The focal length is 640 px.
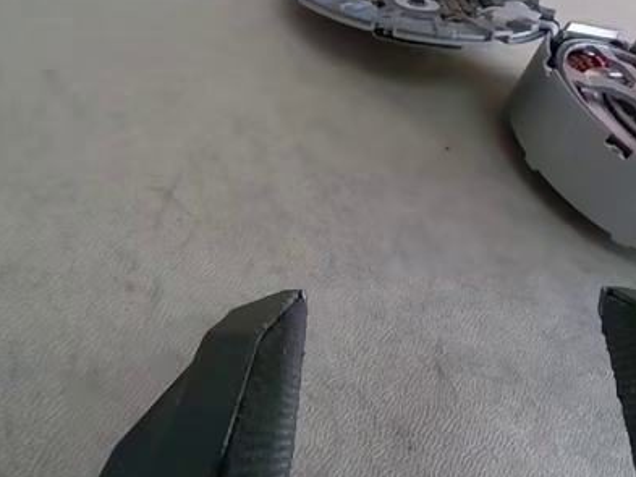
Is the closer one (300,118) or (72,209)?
(72,209)

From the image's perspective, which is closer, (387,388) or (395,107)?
(387,388)

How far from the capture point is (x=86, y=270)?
13.1 centimetres

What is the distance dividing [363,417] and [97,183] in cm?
7.9

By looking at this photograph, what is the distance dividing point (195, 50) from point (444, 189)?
0.086 meters

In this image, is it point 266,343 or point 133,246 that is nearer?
point 266,343

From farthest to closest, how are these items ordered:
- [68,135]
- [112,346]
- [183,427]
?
[68,135] → [112,346] → [183,427]

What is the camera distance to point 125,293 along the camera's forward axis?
0.129 m

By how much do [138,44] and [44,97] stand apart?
0.122 feet

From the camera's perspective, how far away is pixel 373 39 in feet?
0.778

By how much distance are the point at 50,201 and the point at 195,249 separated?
0.032 metres

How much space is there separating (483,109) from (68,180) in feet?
0.482

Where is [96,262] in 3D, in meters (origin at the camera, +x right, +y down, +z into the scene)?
(-0.044, 0.005, 0.133)

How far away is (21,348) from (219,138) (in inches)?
3.08

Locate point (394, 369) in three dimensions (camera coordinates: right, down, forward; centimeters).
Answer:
(1.7, 2.9, 13.7)

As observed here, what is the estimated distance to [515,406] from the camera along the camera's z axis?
0.140m

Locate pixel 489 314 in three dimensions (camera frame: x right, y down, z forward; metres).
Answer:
(0.043, 0.019, 0.158)

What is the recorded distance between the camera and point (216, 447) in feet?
0.214

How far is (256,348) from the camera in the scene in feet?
0.266

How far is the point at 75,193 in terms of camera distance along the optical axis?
146 millimetres

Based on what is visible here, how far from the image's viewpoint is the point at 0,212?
0.446 feet

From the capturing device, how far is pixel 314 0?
21.4 centimetres

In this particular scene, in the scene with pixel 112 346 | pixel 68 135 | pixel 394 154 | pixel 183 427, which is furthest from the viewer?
pixel 394 154
